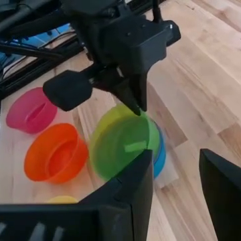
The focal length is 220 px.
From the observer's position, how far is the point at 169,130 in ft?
1.258

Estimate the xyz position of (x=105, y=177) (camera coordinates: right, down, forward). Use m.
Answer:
(-0.021, 0.086, 0.335)

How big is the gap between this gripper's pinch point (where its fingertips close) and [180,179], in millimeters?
239

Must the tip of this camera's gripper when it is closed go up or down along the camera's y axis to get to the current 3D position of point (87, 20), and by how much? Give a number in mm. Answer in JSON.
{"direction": "up", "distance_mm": 126}

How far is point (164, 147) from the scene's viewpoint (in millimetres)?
369

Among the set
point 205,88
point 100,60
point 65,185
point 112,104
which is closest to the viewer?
point 100,60

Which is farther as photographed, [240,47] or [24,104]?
[24,104]

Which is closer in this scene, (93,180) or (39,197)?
(93,180)

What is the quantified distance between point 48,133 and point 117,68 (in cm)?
26.2

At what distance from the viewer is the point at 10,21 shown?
36.68 inches

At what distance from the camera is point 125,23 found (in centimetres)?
23.4

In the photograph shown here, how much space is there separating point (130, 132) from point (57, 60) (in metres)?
0.447

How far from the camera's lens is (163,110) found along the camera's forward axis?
1.359 feet

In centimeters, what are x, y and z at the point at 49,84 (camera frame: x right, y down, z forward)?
(-7.5, -3.9, 25.3)

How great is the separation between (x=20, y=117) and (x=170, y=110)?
15.27 inches

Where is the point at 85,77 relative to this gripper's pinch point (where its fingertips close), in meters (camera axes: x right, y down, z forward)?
(-0.067, -0.068, 0.154)

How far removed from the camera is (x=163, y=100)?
16.87 inches

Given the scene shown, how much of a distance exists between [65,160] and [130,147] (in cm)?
17.1

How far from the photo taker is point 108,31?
23.7 centimetres

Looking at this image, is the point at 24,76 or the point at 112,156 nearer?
the point at 112,156

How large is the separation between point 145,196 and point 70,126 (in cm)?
38.4

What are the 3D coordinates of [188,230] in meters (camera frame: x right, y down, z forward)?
(0.092, 0.149, 0.281)

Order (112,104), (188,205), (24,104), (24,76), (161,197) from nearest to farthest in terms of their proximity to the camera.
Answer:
1. (188,205)
2. (161,197)
3. (112,104)
4. (24,104)
5. (24,76)

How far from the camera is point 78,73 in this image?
26.0 centimetres

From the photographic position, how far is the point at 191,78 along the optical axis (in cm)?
42.7

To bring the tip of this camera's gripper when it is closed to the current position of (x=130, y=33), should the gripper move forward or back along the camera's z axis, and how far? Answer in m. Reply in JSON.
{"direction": "forward", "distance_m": 0.115}

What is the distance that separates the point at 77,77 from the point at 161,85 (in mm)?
242
